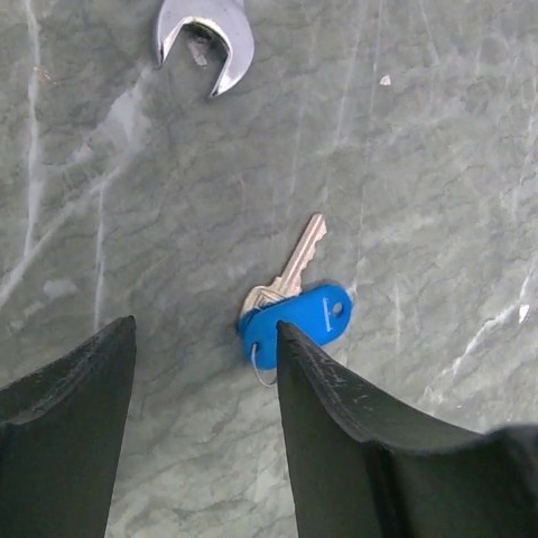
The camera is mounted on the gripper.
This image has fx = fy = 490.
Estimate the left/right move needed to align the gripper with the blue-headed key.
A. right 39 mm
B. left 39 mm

A. right 39 mm

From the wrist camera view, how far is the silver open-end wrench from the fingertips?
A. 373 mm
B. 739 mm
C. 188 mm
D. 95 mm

D. 95 mm

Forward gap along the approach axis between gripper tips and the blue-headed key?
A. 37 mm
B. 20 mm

B. 20 mm

